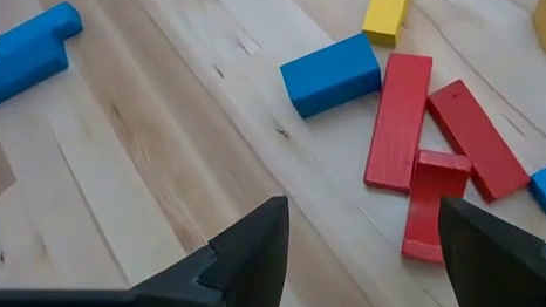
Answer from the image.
- Panning which way, left or right, would be a mistake if you want the narrow red block at pixel (398, 122) centred in the shot?
- left
- If air were blown at the narrow red block at pixel (398, 122) from the photo's middle outward, which way would the narrow red block at pixel (398, 122) be pushed, right or left?
- right
